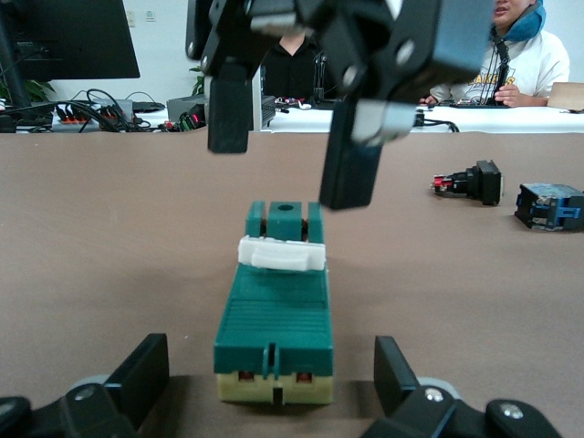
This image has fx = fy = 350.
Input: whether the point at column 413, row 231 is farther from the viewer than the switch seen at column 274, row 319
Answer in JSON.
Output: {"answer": true}
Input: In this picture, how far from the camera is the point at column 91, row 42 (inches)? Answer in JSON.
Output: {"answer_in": 34.3}
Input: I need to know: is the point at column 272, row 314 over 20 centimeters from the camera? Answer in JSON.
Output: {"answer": false}
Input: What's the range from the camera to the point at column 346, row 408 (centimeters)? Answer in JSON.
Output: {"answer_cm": 13.4}
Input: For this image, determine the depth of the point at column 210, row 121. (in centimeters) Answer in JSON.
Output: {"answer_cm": 20.8}
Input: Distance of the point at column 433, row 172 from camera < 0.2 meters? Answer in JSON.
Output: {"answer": false}
